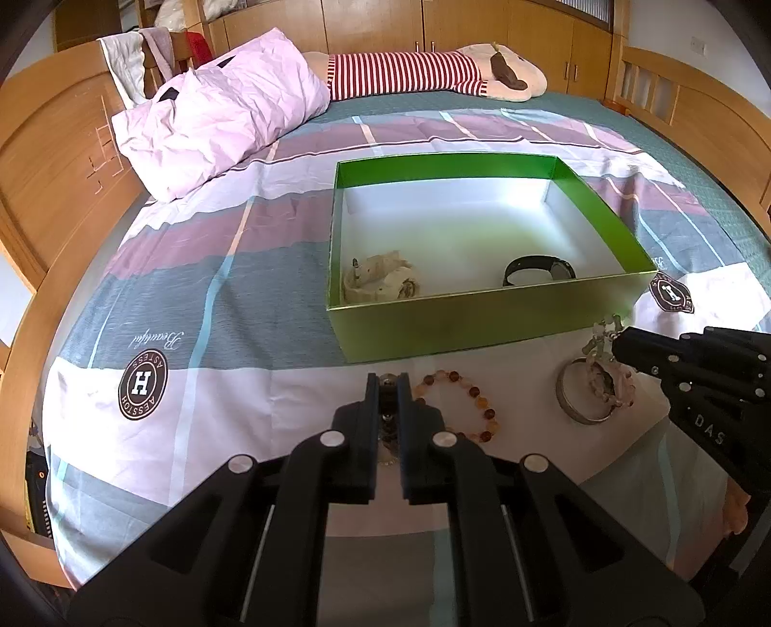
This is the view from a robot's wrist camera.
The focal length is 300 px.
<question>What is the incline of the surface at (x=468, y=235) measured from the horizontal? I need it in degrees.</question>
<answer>Roughly 1 deg</answer>
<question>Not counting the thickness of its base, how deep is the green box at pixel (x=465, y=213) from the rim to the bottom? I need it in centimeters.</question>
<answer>Roughly 6.9cm</answer>
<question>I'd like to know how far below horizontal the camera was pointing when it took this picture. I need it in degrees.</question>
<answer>Roughly 54 deg</answer>
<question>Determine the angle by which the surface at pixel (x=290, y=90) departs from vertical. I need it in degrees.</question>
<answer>Roughly 36 deg</answer>
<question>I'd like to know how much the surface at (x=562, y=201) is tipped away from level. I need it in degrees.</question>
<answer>Roughly 88 deg</answer>
